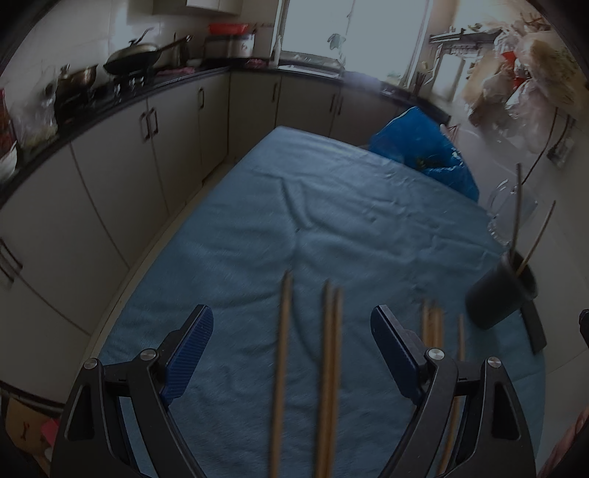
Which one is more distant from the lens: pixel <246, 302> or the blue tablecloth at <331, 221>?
The blue tablecloth at <331, 221>

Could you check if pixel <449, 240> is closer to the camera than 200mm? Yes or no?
No

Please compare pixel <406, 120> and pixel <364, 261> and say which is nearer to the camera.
Pixel <364, 261>

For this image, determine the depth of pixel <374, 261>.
About 278mm

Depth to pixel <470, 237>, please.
About 365mm

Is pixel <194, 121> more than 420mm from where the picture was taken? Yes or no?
Yes

